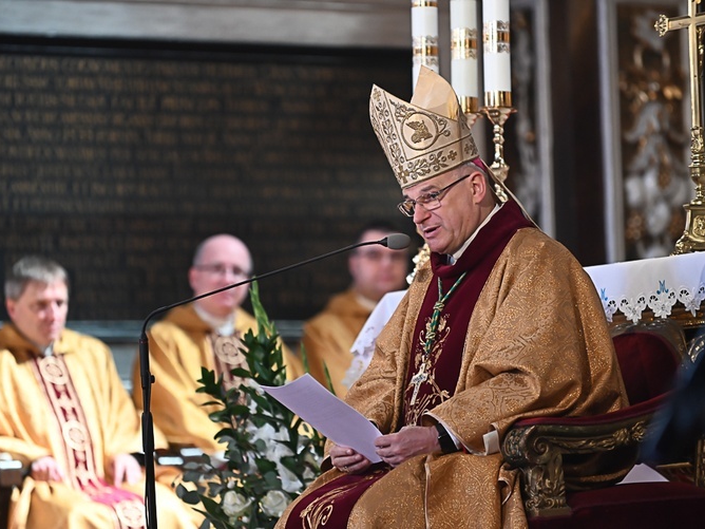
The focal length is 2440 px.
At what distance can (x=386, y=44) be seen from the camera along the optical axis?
53.1 ft

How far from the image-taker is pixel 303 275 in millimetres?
16095

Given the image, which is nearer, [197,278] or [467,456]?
[467,456]

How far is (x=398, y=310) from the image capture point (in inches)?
299

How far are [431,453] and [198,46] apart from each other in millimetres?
9769

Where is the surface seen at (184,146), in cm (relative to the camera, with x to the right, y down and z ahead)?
(-109, -77, 1587)

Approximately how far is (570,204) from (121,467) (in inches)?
162

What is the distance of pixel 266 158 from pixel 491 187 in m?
9.08

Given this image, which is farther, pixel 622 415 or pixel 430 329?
pixel 430 329

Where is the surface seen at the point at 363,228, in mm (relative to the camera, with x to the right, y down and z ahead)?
(74, -240, 16351)

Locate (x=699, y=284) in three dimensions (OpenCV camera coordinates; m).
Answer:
(1.00, 0.06, 7.03)

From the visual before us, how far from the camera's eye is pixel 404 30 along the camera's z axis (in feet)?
53.1

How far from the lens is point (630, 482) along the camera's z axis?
22.3 feet

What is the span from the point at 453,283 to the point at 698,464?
1031 millimetres

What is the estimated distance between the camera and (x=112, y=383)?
554 inches

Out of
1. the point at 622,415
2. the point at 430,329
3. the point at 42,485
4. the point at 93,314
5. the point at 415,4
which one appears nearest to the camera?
the point at 622,415

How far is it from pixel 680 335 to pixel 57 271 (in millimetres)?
7255

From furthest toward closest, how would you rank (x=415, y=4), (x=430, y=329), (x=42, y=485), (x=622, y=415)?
(x=42, y=485) → (x=415, y=4) → (x=430, y=329) → (x=622, y=415)

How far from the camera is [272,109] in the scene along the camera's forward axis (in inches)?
637

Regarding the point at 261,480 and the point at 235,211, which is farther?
the point at 235,211

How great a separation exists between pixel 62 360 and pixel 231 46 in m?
2.90

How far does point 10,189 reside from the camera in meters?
15.2

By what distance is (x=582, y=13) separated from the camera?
627 inches
